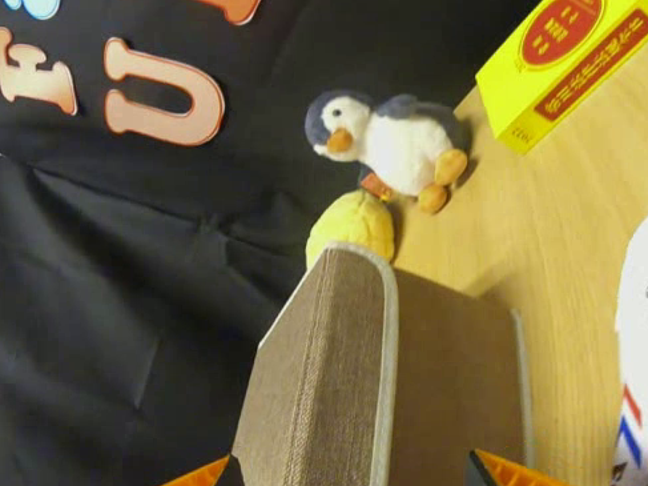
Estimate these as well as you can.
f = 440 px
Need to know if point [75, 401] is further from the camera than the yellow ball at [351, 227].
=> yes
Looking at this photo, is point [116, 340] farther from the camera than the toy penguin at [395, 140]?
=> yes
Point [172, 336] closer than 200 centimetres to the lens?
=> yes
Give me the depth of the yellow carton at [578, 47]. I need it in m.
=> approx. 0.319 metres
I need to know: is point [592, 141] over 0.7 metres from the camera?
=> no
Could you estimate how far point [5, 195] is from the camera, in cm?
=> approx. 107.6 centimetres
